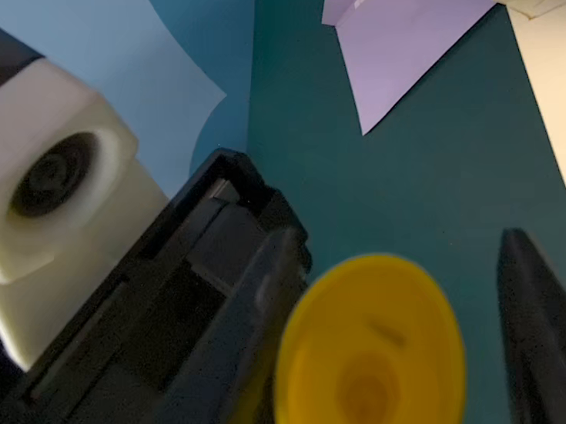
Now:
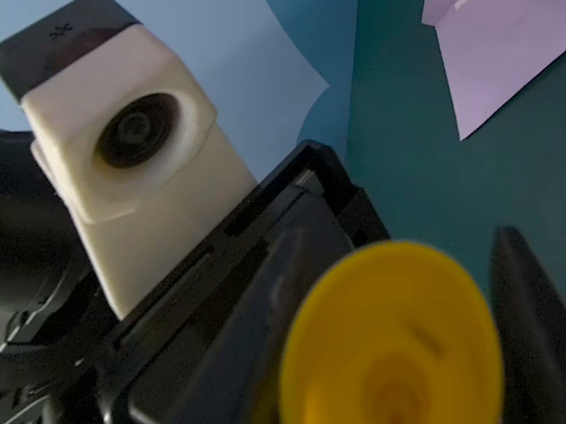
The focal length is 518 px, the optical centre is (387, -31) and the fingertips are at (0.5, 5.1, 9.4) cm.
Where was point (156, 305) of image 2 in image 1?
[69, 347]
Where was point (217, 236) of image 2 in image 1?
[130, 263]
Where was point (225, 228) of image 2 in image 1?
[138, 254]
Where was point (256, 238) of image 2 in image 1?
[177, 259]
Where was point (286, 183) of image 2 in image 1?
[200, 196]
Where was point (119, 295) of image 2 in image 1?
[22, 346]
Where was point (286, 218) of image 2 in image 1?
[210, 235]
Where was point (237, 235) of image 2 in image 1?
[153, 258]
